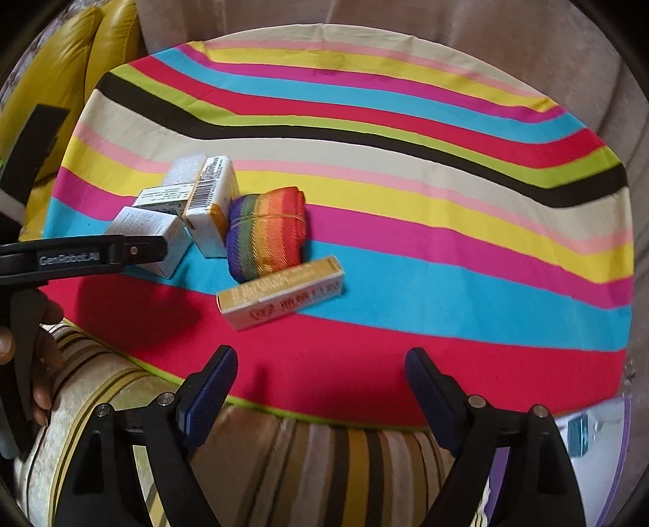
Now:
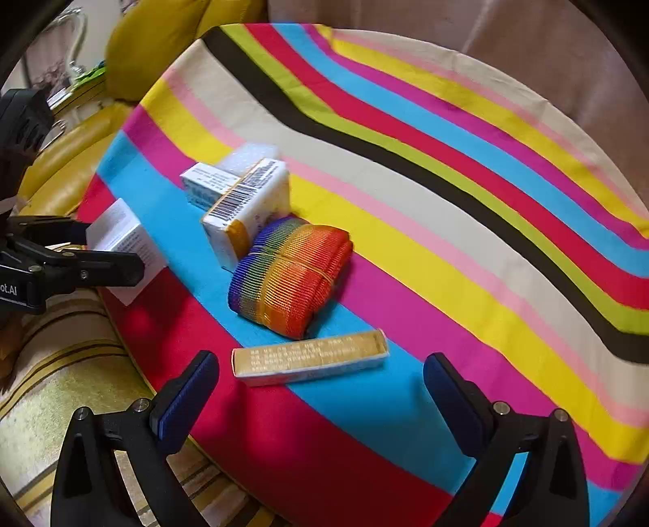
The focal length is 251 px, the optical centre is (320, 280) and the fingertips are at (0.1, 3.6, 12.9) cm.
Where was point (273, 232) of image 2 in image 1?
[242, 205]
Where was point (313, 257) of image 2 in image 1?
[282, 208]
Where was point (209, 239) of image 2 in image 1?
[193, 233]
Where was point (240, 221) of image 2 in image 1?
[216, 204]
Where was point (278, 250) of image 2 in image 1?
[253, 214]
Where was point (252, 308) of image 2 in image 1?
[253, 266]
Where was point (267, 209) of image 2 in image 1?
[229, 192]
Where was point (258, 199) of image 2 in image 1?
[221, 185]
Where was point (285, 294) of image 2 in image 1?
[275, 242]
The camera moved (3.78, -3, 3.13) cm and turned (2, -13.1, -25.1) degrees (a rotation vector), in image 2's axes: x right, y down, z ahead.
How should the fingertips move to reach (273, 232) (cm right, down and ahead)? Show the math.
Same point in image 1: (242, 205)
Lens distortion: small
Without the rotation = (242, 205) rotated by (-2, 13.1, 25.1) degrees = (336, 203)
Shift in x = 336 - 273 = 63 px
Pixels from centre = 336 - 320 = 16 px
Depth = (focal length * move right - pixels from centre * move ahead) / shift = (251 * 3.78 - 16 * 3.13) / 63 = (948.78 - 50.08) / 63 = 898.7 / 63 = 14.3 cm
Right of the camera = (x - centre x) * depth / focal length = (273 - 320) * 14.3 / 251 = -2.7 cm
Down from the camera = (y - centre y) * depth / focal length = (232 - 280) * 14.3 / 251 = -2.7 cm
Offset = (right, down, depth) - fingertips = (-2.7, -2.7, 14.3) - (0.1, 3.6, 12.9) = (-2.8, -6.3, 1.4) cm
Between the fingers? no
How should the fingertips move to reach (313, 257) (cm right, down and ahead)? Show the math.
Same point in image 1: (282, 208)
Lens distortion: small
Without the rotation = (282, 208) rotated by (-2, 13.1, 25.1) degrees = (370, 220)
Shift in x = 370 - 313 = 57 px
Pixels from centre = 370 - 320 = 50 px
Depth = (focal length * move right - pixels from centre * move ahead) / shift = (251 * 3.78 - 50 * 3.13) / 57 = (948.78 - 156.5) / 57 = 792.28 / 57 = 13.9 cm
Right of the camera = (x - centre x) * depth / focal length = (313 - 320) * 13.9 / 251 = -0.4 cm
Down from the camera = (y - centre y) * depth / focal length = (257 - 280) * 13.9 / 251 = -1.3 cm
Offset = (right, down, depth) - fingertips = (-0.4, -1.3, 13.9) - (0.1, 3.6, 12.9) = (-0.5, -4.9, 1.0) cm
Between the fingers? no
